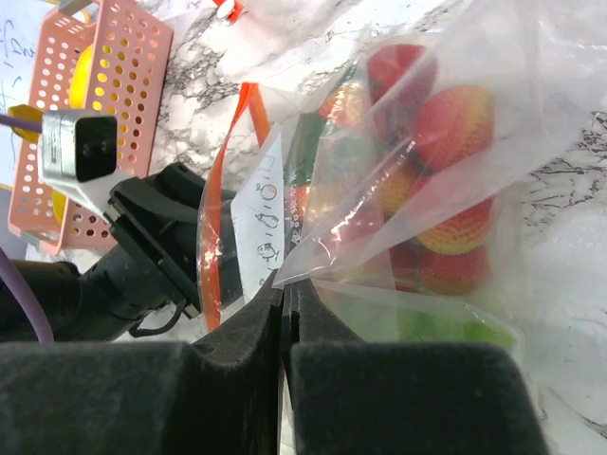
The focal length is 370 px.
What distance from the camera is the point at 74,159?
0.229m

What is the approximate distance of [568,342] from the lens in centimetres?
17.8

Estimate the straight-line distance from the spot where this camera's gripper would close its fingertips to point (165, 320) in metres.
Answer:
0.285

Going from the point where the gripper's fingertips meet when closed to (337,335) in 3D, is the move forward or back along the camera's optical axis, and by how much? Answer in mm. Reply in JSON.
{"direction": "back", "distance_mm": 68}

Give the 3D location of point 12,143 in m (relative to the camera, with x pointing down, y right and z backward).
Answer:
(-0.134, -0.459, -0.578)

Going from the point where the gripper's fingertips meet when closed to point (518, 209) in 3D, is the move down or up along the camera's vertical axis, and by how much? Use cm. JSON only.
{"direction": "up", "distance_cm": 2.9}

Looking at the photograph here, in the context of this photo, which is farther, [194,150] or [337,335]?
[194,150]

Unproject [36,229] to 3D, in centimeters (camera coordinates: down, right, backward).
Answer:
(0.1, -35.0, -48.1)

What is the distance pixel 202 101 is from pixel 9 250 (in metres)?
0.592

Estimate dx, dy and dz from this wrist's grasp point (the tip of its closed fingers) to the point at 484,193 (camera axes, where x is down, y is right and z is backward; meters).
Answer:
(-0.037, 0.103, -0.051)

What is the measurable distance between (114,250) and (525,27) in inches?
11.57

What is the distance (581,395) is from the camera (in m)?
0.173

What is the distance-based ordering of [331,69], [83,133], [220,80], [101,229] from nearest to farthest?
[83,133] < [331,69] < [220,80] < [101,229]

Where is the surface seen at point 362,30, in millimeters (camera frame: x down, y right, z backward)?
(-145, 42, -271)

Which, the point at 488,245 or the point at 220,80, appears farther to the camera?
the point at 220,80

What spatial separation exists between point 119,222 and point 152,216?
0.073 ft

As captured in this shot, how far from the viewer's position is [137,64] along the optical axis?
41.4cm

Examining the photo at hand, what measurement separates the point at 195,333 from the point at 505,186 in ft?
0.954

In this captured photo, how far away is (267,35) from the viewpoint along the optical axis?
336 millimetres

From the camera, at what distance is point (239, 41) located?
361mm

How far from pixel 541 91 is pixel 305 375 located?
22.2cm

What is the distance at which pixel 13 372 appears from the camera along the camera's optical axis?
1.28 inches

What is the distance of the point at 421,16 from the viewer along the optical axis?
0.798ft

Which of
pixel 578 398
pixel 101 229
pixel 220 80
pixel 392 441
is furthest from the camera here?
pixel 101 229

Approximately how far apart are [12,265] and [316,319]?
22.5 cm

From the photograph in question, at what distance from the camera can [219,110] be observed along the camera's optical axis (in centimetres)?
36.9

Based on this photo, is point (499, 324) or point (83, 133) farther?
point (83, 133)
